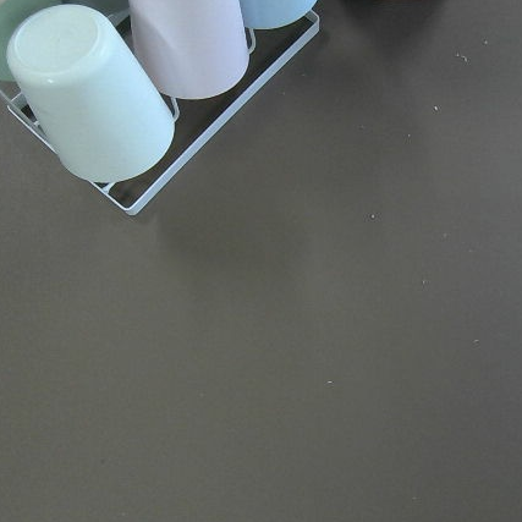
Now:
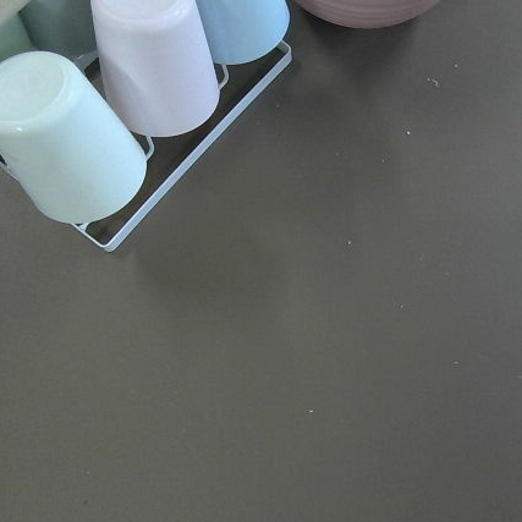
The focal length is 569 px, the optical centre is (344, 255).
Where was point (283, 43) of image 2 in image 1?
[311, 12]
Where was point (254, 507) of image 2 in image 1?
[268, 475]
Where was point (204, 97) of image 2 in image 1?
[234, 60]
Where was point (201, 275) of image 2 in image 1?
[221, 243]
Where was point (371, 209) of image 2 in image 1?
[394, 184]
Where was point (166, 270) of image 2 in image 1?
[187, 236]
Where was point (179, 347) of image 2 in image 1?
[198, 314]
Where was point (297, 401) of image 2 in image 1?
[314, 372]
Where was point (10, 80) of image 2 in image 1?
[42, 31]
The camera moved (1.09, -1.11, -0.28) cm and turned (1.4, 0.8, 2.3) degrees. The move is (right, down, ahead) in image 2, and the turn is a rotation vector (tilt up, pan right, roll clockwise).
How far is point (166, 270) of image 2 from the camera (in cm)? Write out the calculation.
Match in image 1: (187, 236)
Lens distortion: small
Without the rotation = (187, 236) rotated by (-1.4, -0.8, -2.3) degrees = (178, 256)
Parallax in y = 256 - 270 = -14 px
Pixels from centre = 256 - 255 = 1 px
Depth = (focal length * move down - pixels from centre * move ahead) / parallax = (569 * (-1.11) - 1 * (-0.28)) / (-14) = (-631.59 - (-0.28)) / (-14) = -631.31 / (-14) = 45.1 cm
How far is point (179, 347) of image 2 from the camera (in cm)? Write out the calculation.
Match in image 1: (198, 314)
Lens distortion: small
Without the rotation = (198, 314) rotated by (-1.4, -0.8, -2.3) degrees = (192, 334)
Parallax in x = 192 - 179 = 13 px
Pixels from centre = 192 - 344 = -152 px
Depth = (focal length * move right - pixels from centre * move ahead) / parallax = (569 * 1.09 - (-152) * (-0.28)) / 13 = (620.21 - 42.56) / 13 = 577.65 / 13 = 44.4 cm
